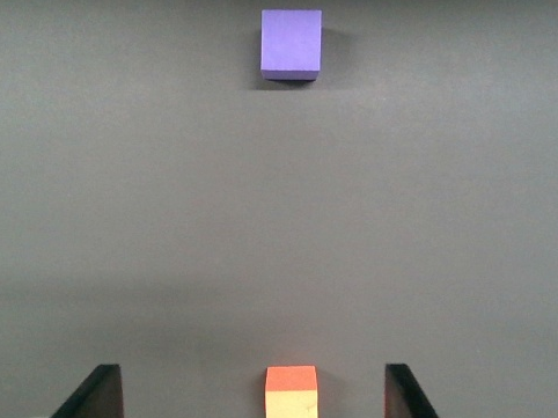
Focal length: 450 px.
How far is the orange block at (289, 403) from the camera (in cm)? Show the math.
Actual span ≈ 5.9 cm
Opposite edges: (265, 403), (316, 403)
Span in pixels = 316 − 265 = 51 px
Distance from the camera = focal length × actual span / span in pixels = 450 × 5.9 / 51 = 52.1 cm
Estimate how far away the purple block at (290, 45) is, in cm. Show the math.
Actual span ≈ 6.9 cm
Opposite edges: (290, 79), (292, 10)
Span in pixels = √((292 − 290)² + (79 − 10)²) = 69 px
Distance from the camera = focal length × actual span / span in pixels = 450 × 6.9 / 69 = 45.0 cm
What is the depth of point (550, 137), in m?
0.523
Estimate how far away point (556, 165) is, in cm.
52.7
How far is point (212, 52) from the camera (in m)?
0.521
